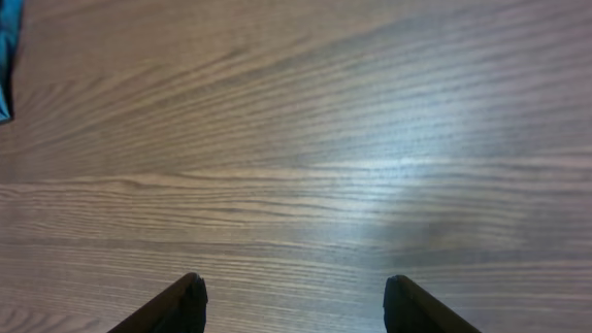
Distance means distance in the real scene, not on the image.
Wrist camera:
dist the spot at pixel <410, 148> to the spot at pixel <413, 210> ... 51 millimeters
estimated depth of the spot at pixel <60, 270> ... 400 millimeters
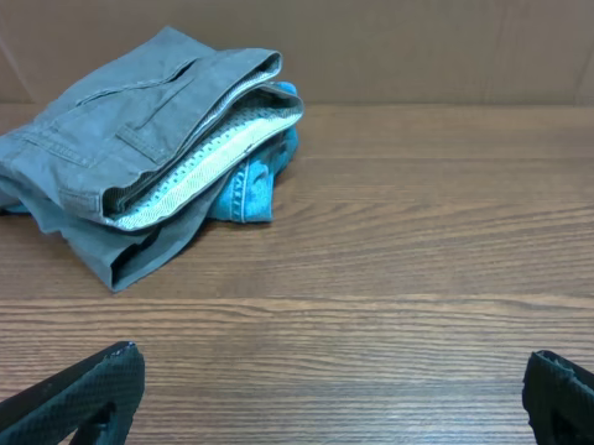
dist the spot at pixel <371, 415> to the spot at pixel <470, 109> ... 495 millimeters
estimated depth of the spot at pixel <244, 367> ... 272 millimeters
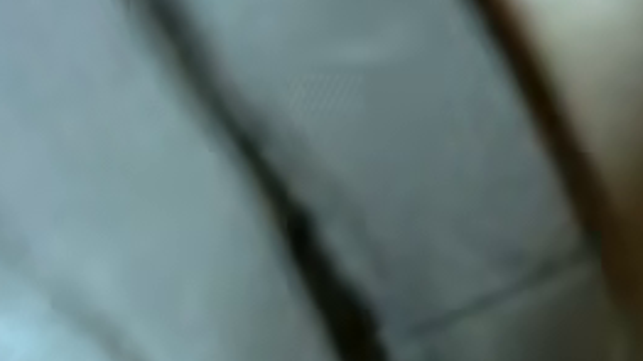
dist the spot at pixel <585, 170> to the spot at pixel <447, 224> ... 15 millimeters
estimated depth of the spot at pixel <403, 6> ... 70 millimeters
